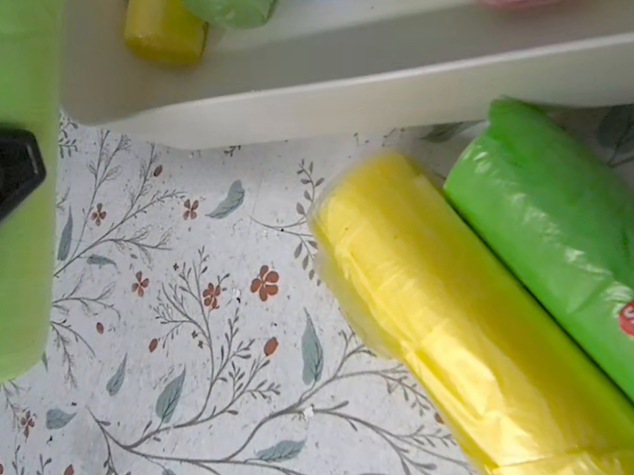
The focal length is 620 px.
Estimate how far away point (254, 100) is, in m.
0.24
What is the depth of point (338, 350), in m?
0.28
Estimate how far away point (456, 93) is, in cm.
20.9
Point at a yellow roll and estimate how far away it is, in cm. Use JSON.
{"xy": [563, 448], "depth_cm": 17.7}
